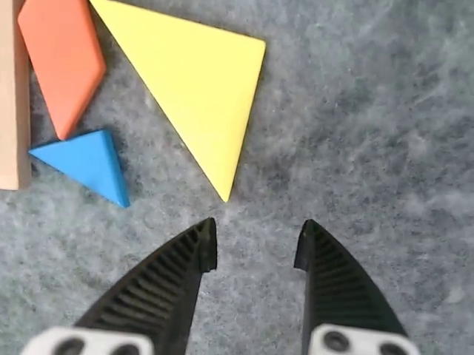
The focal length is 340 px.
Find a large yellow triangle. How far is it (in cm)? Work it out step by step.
Position in the image: (200, 69)
Edges: (157, 101), (252, 38)
Apparent size = √((252 − 157)² + (101 − 38)²) = 114 px
Real size ≈ 4.7 cm
Depth = focal length × real size / apparent size = 340 × 4.7 / 114 = 14.0 cm
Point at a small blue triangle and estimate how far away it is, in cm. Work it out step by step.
Position in the image: (87, 158)
Edges: (77, 181), (106, 130)
Apparent size = √((106 − 77)² + (181 − 130)²) = 59 px
Real size ≈ 2.7 cm
Depth = focal length × real size / apparent size = 340 × 2.7 / 59 = 15.6 cm
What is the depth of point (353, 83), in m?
0.14
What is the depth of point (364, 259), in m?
0.16
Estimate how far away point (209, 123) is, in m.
0.15
